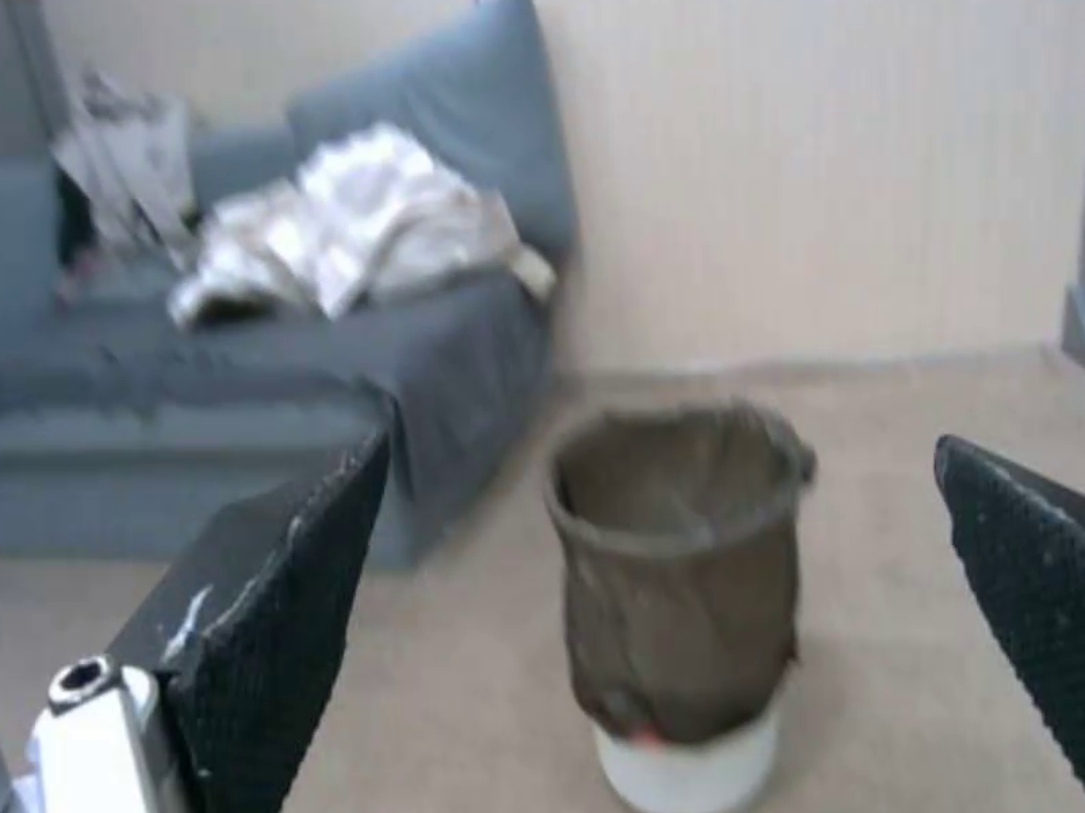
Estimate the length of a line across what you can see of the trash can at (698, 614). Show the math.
Physical span: about 20.5 cm
Endpoints: (566, 627), (795, 606)
Apparent span = sqrt((795 - 566)^2 + (627 - 606)^2) = 230 px
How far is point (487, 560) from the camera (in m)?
1.061
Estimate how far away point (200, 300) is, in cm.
117.4
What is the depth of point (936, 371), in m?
1.422
